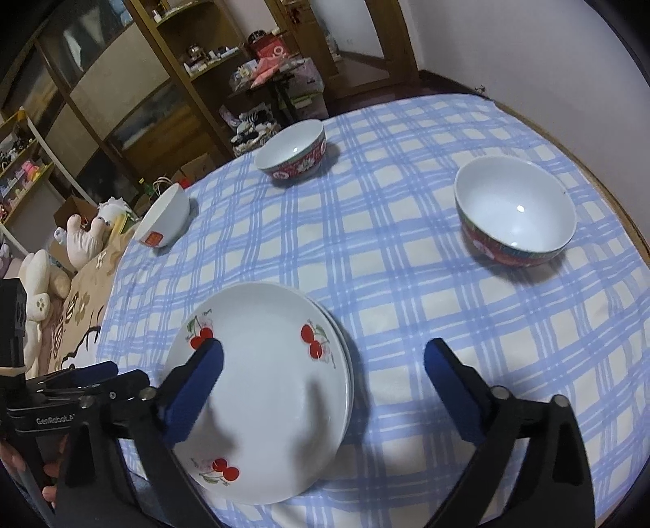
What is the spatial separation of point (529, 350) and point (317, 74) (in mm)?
1665

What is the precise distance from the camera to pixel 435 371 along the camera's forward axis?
0.093 meters

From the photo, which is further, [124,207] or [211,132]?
[211,132]

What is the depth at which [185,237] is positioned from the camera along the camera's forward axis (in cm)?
37.5

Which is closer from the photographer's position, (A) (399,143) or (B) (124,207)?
(A) (399,143)

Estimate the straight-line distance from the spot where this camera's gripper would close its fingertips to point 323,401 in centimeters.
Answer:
6.8

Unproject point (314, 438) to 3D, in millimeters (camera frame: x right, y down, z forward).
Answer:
(-7, 121, 150)

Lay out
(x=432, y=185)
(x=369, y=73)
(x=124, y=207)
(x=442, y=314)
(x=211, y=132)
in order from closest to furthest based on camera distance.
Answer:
(x=442, y=314) → (x=432, y=185) → (x=124, y=207) → (x=211, y=132) → (x=369, y=73)

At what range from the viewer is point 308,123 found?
33.6 cm

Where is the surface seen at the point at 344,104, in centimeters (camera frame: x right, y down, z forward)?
(15.0, -124.9, 159.3)

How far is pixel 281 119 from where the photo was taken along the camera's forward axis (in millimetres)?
1400

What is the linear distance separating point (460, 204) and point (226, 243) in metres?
0.278

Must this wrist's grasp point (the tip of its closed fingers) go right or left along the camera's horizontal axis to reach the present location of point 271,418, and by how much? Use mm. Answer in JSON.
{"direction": "left", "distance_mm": 44}

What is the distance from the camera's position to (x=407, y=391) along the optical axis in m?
0.151

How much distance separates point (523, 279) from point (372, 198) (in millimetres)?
175

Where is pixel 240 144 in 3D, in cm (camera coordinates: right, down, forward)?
(-45.6, -67.8, 118.7)

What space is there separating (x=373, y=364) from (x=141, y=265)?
466 mm

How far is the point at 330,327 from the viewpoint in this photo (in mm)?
166

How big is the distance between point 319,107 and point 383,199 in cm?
147.8

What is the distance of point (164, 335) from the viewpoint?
0.900 feet

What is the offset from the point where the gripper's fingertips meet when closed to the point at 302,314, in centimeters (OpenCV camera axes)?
(-1.8, -0.2, 6.2)

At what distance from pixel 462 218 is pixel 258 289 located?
179mm

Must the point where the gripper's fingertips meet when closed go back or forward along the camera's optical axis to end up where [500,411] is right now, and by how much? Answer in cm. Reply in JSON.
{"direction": "back", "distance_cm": 7.6}

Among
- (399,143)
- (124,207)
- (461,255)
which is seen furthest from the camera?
(124,207)

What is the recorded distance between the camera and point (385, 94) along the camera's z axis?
1.531m

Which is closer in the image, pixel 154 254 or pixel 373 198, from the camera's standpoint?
pixel 373 198

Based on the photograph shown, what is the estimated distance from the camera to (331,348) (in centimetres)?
16.4
